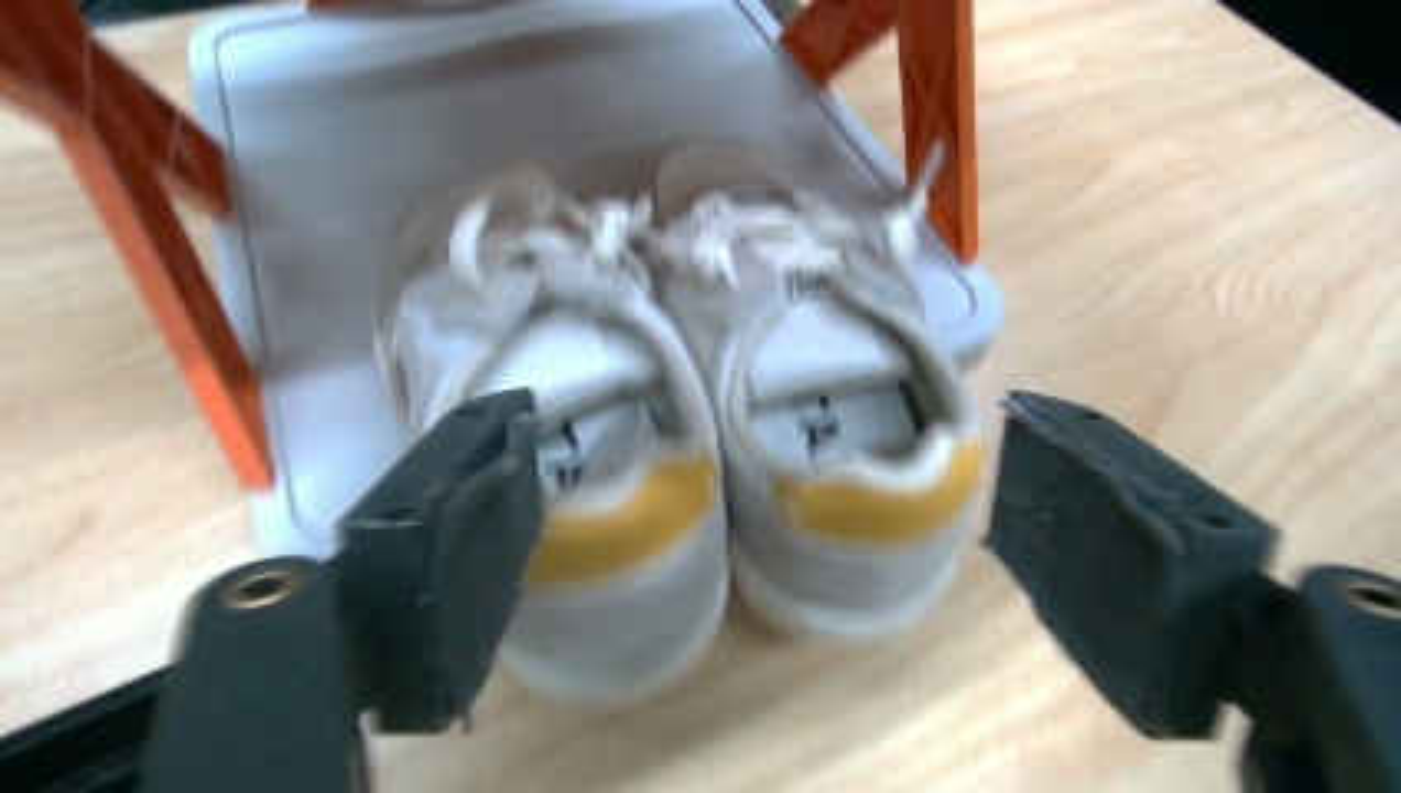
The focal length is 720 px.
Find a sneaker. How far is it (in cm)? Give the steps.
Position in the image: (791, 299)
Endpoints: (714, 410), (940, 350)
Size in the image = √((940 - 714)² + (410 - 350)²) = 234 px
Physical size ≈ 5.5 cm
Distance = focal length × physical size / size in the image = 720 × 5.5 / 234 = 16.9 cm
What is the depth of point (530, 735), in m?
0.177
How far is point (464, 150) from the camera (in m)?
0.273
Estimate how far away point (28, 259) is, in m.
0.240
